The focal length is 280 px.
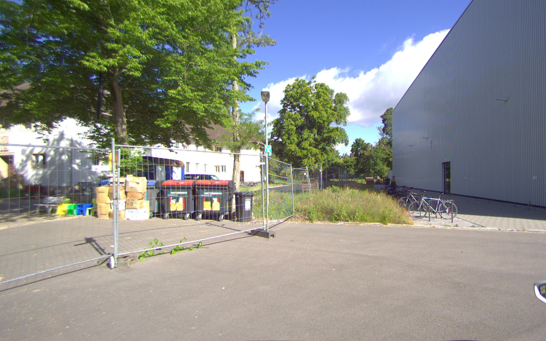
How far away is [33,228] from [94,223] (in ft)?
4.79

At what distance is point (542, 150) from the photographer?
1350cm

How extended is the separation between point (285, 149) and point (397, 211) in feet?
125

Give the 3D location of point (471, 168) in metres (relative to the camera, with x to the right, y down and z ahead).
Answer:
(14.96, -0.13, 21.05)

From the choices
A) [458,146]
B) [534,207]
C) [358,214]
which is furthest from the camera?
[458,146]

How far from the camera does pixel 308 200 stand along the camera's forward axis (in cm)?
1235

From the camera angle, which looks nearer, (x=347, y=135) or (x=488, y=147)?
(x=488, y=147)

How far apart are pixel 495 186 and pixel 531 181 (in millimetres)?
3545

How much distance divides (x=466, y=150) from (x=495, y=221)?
1476cm

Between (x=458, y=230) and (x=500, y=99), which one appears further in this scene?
(x=500, y=99)

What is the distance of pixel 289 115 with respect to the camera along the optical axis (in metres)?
48.5

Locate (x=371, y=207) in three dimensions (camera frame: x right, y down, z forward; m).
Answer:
(3.57, 1.28, 10.13)

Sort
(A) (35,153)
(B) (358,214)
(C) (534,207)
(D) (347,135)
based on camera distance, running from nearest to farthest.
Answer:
(B) (358,214), (C) (534,207), (A) (35,153), (D) (347,135)

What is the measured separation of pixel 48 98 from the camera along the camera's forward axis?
36.4ft

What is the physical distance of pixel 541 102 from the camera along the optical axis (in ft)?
44.6

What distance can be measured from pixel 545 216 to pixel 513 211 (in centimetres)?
133

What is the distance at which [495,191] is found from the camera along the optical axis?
17.7m

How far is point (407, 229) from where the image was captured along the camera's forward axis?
8.05 meters

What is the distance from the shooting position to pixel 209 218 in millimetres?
10324

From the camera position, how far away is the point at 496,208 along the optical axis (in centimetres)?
1303

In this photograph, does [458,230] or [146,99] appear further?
[146,99]

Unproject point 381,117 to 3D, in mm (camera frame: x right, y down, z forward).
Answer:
(28113, -13127, 72440)

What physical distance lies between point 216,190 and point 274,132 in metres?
43.8
